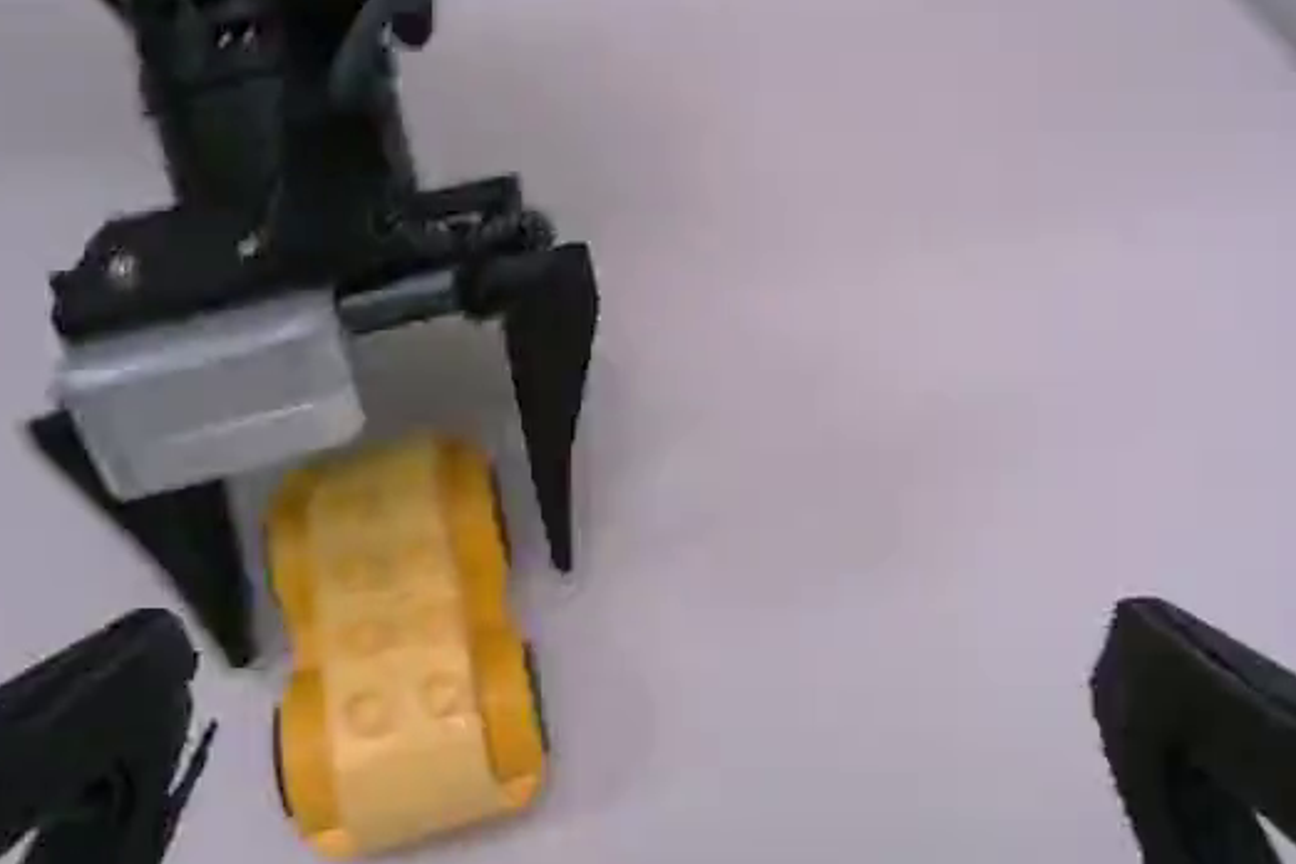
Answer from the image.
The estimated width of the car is 52 millimetres.
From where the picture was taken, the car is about 218 millimetres away.
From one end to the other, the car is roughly 89 millimetres.
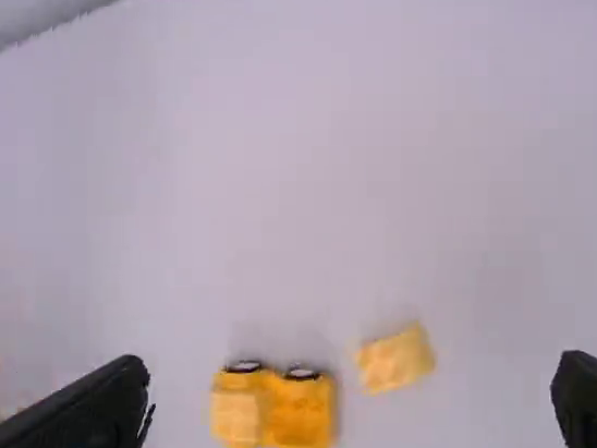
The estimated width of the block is 36 millimetres.
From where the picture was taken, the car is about 303 millimetres away.
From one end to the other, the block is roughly 53 millimetres.
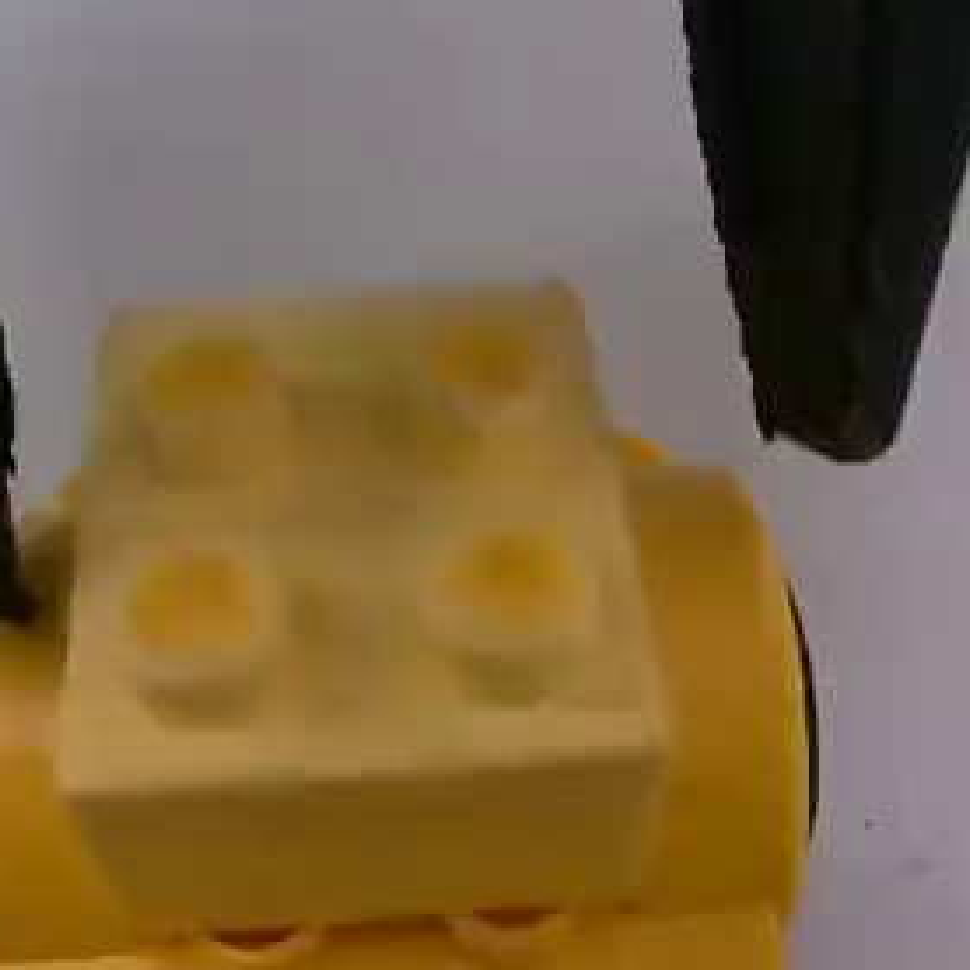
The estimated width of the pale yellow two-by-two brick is 33 millimetres.
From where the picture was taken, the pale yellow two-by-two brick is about 81 millimetres away.
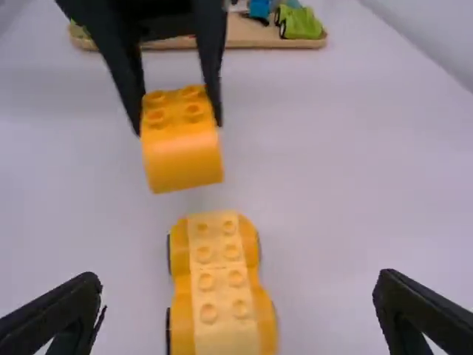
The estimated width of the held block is 31 millimetres.
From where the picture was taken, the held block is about 119 millimetres away.
